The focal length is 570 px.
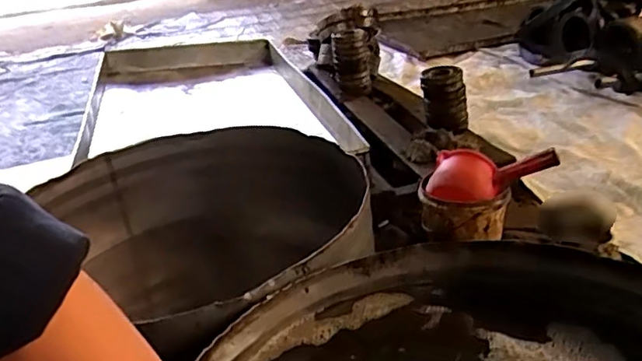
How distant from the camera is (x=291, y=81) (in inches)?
86.32

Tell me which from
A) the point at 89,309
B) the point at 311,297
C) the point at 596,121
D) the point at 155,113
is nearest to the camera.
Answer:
the point at 89,309

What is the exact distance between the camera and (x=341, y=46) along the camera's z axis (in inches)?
81.41

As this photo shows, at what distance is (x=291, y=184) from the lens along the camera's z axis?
111.5 cm

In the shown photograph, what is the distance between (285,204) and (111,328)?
0.760m

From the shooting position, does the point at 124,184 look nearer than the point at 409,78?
Yes

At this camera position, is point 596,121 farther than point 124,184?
Yes

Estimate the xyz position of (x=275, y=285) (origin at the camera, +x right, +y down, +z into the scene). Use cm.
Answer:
(-5.3, 12.2, 67.1)

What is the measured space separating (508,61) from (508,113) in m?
0.497

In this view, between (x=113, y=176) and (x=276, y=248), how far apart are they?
13.95 inches

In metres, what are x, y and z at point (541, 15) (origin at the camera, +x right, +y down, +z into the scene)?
(0.954, -0.715, 2.478)

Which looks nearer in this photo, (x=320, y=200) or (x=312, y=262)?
(x=312, y=262)

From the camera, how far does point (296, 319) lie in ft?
2.212

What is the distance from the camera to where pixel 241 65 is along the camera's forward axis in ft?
8.505

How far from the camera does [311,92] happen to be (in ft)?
6.108

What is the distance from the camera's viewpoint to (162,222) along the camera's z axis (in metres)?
1.178

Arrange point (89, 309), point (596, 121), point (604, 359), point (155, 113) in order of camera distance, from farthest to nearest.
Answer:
point (155, 113), point (596, 121), point (604, 359), point (89, 309)

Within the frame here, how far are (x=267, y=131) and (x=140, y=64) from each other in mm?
1723

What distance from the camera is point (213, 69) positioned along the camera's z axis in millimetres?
2655

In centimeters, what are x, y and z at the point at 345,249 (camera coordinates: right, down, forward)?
(3.3, 9.2, 76.4)

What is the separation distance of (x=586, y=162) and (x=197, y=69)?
1767 millimetres

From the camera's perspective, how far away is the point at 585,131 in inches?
70.64

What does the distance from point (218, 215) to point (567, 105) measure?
141.4cm
